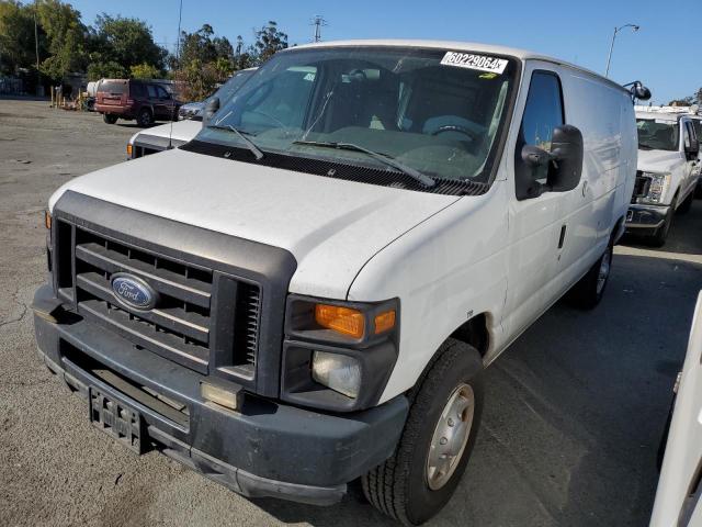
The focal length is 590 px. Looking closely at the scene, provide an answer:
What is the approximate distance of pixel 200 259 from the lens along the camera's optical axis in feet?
7.31

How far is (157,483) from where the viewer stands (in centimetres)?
295

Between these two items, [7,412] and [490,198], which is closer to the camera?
[490,198]

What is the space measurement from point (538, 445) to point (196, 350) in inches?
87.4

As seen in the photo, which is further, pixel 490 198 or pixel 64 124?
pixel 64 124

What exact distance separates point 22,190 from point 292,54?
7484 millimetres

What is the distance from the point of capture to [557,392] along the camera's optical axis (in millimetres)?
4207

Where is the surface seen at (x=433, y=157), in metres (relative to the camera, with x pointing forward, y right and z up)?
(2.93, 0.41, 0.53)

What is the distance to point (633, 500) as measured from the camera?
123 inches

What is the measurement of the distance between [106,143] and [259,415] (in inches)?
713

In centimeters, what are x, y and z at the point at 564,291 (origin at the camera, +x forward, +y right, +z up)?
(452, 164, -22)

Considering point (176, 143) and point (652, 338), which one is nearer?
point (652, 338)

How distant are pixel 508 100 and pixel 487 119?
157 millimetres

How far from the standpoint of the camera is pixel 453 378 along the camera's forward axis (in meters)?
2.58

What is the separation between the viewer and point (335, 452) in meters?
2.08

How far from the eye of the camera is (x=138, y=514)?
8.93ft

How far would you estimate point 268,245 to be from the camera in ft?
7.13

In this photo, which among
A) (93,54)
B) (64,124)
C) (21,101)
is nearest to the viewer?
(64,124)

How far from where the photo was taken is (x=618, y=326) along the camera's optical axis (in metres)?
5.63

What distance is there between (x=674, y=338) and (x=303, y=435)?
460 cm

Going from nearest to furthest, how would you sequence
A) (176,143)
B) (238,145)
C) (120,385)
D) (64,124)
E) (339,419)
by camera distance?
(339,419) → (120,385) → (238,145) → (176,143) → (64,124)

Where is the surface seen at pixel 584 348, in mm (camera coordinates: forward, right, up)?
(5035, 2001, -730)

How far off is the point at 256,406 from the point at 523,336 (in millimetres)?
3544
